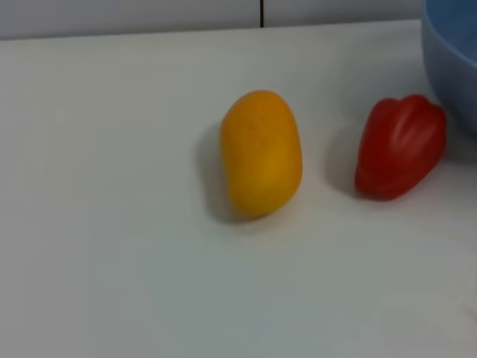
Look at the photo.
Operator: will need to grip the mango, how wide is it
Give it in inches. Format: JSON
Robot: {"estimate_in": 2.2}
